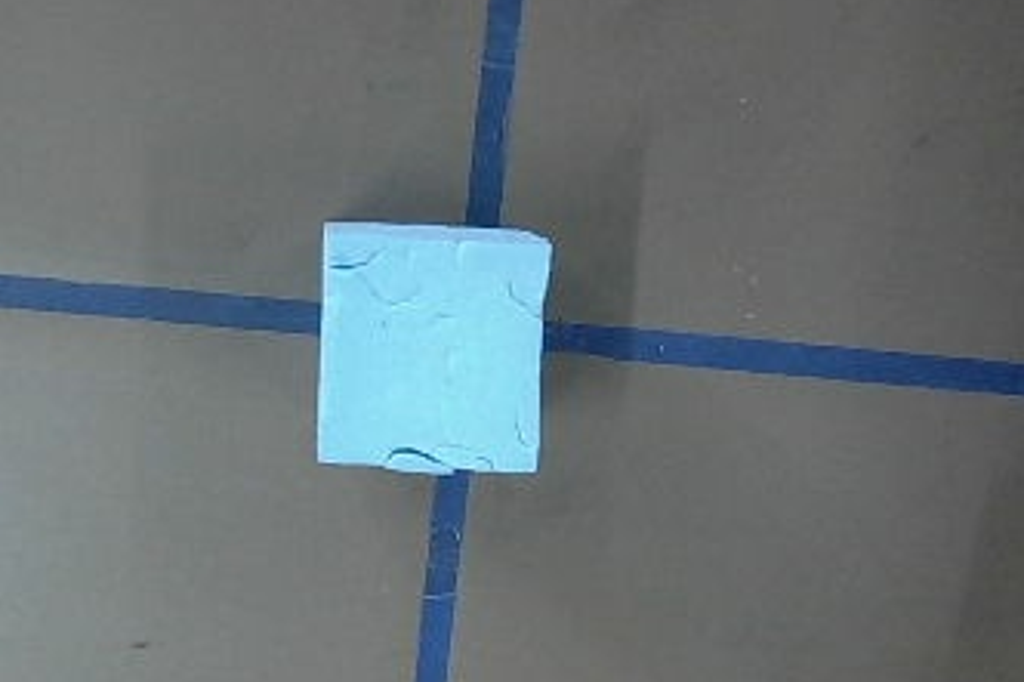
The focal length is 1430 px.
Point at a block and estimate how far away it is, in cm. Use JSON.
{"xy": [427, 307], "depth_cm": 36.8}
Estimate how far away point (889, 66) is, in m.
0.411
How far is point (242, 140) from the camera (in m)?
0.418
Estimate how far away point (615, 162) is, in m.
0.418
